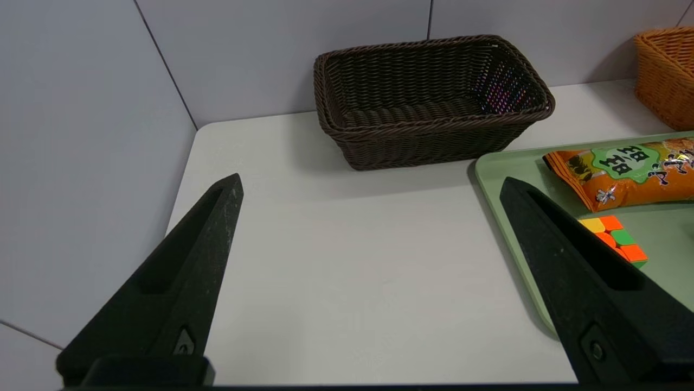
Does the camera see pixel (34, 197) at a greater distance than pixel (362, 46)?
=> No
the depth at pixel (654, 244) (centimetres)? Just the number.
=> 39.6
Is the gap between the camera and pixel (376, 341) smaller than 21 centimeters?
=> No
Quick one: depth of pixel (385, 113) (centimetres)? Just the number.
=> 58.5
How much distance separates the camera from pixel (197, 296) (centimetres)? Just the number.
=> 8.4
